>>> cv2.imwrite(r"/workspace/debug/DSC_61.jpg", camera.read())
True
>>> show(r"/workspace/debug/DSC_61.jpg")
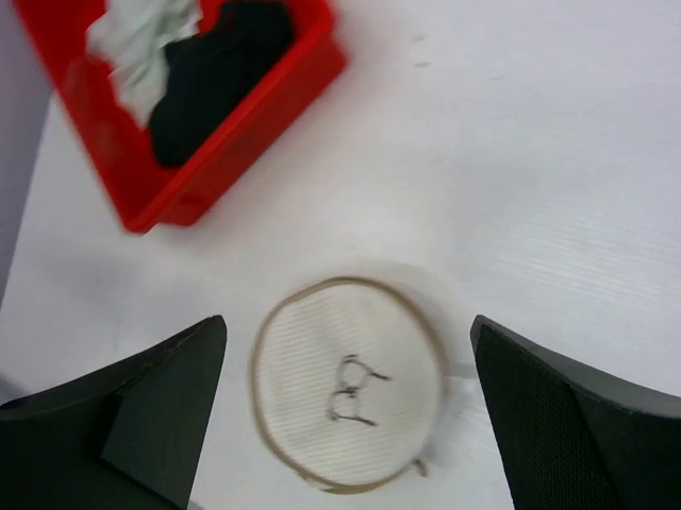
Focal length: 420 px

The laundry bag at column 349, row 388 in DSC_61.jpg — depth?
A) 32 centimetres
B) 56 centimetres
A
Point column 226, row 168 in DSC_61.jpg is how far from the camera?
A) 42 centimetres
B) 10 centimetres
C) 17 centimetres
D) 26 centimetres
A
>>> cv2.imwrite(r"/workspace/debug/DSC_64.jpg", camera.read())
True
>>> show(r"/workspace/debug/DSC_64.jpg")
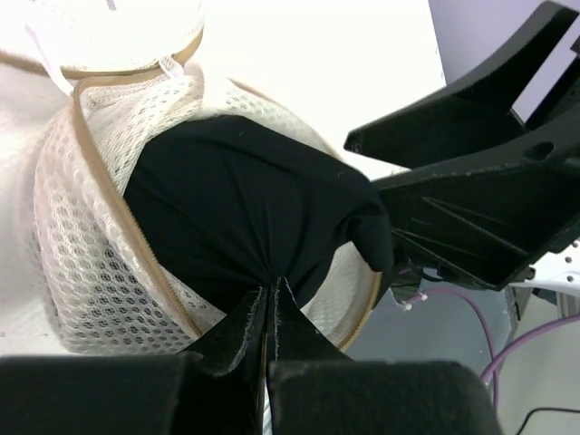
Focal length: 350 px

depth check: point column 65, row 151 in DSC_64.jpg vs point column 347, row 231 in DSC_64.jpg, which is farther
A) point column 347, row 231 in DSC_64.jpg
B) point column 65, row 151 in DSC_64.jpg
A
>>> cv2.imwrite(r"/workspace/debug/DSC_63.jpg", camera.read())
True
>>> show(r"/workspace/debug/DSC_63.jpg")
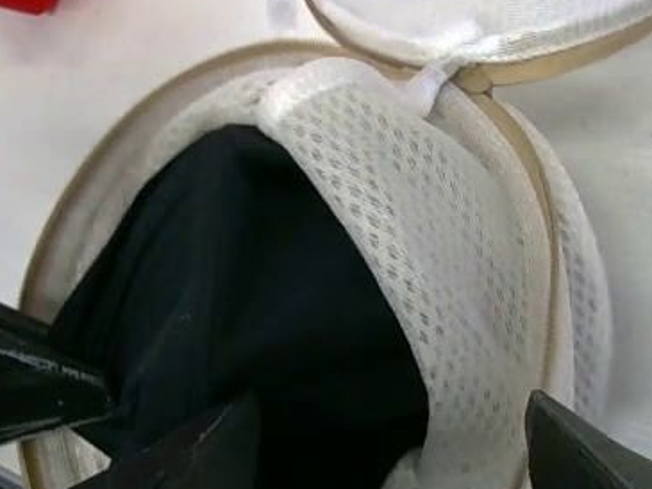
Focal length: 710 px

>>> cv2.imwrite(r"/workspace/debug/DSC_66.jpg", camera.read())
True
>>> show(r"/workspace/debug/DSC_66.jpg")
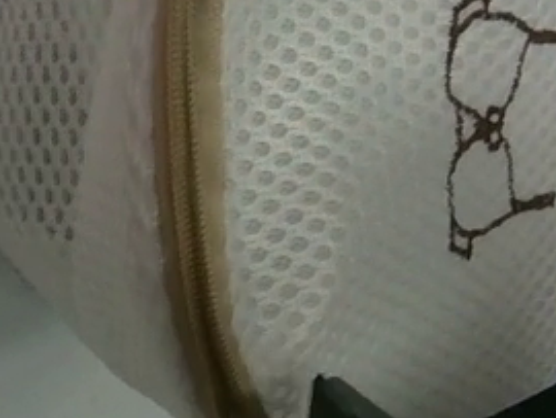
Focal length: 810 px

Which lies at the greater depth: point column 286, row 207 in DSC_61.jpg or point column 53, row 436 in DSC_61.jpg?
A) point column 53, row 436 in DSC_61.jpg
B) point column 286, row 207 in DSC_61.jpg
B
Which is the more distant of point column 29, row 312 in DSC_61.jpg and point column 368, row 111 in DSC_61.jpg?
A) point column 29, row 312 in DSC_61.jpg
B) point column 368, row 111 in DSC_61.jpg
A
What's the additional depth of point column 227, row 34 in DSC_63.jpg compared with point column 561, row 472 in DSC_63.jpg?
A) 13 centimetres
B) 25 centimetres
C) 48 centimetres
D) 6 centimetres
B
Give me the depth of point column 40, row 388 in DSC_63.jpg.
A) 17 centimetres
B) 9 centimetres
A
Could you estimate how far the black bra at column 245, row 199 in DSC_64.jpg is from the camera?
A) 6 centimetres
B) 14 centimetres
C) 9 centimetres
B
